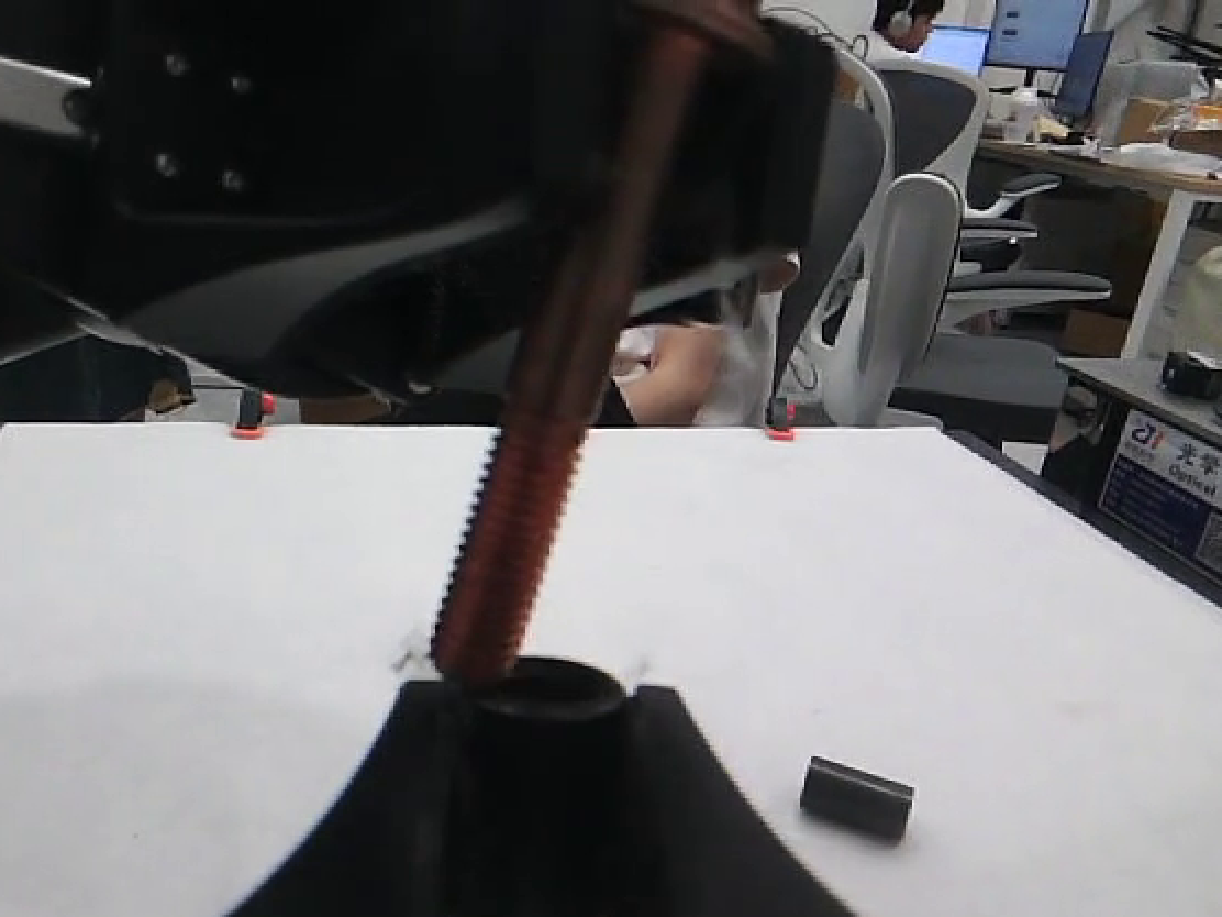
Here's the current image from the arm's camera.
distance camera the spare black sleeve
34.8 cm.
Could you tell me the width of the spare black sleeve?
2.0 cm.
